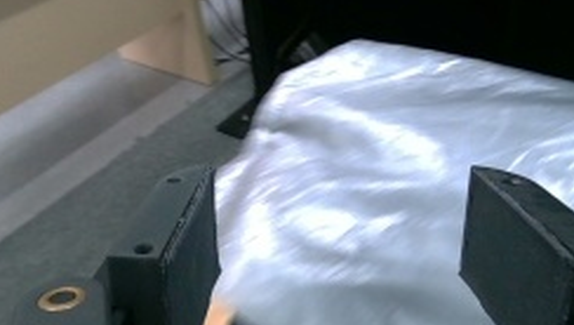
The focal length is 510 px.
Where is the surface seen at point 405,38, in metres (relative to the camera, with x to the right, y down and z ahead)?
(0.350, -0.364, 1.507)

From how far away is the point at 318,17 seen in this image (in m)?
1.70

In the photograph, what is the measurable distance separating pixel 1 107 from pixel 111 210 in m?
0.43

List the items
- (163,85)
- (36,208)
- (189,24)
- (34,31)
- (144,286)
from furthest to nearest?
1. (163,85)
2. (189,24)
3. (36,208)
4. (34,31)
5. (144,286)

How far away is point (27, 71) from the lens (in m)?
1.52

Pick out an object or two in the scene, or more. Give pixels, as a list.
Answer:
- bag [455, 175]

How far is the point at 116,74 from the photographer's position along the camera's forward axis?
229.3 centimetres

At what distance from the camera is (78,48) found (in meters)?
1.63

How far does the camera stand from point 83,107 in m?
2.11

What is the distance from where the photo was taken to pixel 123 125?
1.96 metres

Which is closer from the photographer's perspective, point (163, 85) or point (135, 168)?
point (135, 168)

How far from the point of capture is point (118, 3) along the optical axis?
1.70 m

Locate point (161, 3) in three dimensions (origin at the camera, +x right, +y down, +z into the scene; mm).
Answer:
(-448, -567, 1841)

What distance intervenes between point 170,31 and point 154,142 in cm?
52.5

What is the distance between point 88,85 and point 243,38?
0.71 metres

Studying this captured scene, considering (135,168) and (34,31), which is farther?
(135,168)

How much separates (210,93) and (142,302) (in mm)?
2043

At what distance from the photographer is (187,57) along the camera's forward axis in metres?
2.13
